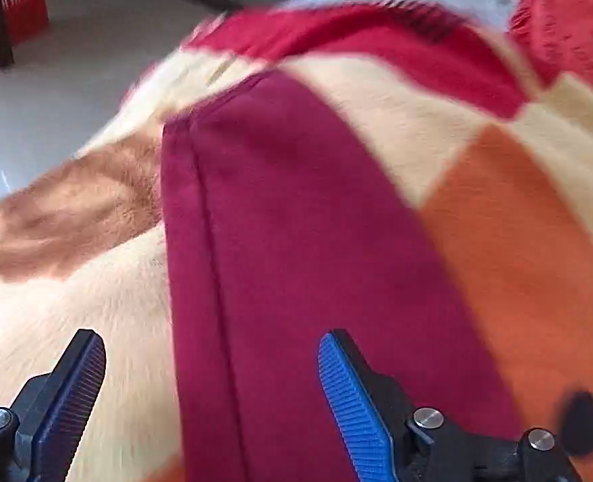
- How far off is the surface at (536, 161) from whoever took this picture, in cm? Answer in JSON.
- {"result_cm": 18.0}
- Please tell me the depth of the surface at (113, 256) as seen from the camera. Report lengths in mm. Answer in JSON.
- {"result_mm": 155}
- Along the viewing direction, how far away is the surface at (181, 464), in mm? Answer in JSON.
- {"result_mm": 108}
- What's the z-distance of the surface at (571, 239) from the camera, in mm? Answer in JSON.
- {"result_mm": 167}
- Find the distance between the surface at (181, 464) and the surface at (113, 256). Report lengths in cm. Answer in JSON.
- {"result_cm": 8.7}
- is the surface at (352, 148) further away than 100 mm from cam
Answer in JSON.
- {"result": true}
